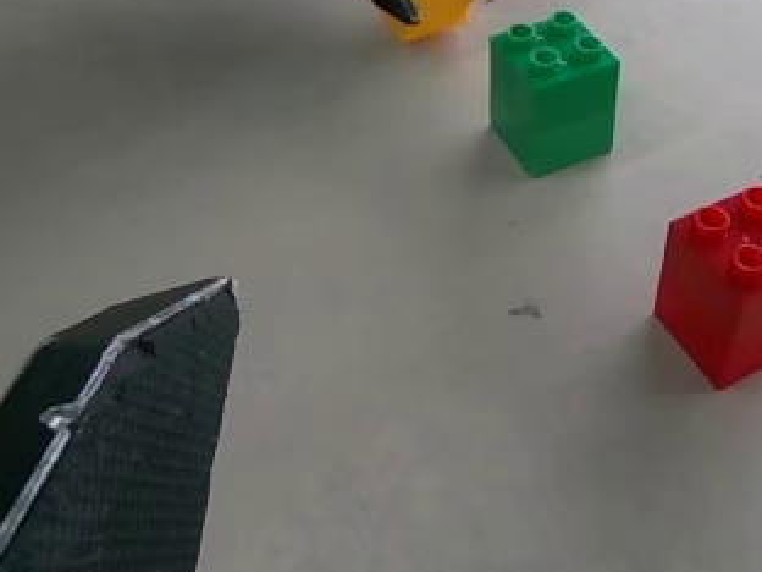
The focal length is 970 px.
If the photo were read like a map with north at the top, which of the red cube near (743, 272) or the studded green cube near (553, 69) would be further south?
the red cube
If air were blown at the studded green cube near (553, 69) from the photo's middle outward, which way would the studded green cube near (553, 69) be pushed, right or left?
right
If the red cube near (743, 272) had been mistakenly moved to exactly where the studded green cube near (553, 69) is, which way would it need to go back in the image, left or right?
right
